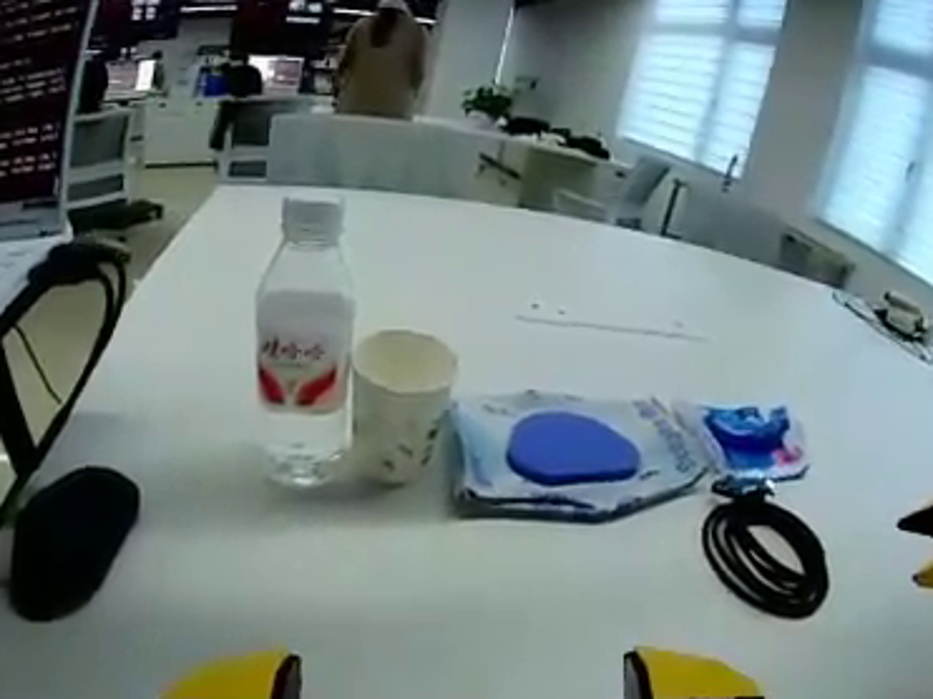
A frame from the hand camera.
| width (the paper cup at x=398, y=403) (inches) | 2.2 |
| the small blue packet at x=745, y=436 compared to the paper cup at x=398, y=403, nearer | paper cup |
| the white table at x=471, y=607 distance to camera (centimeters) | 27.3 |
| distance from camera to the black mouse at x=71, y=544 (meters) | 0.219 |
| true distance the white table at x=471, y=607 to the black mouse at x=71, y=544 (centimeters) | 22.0 |
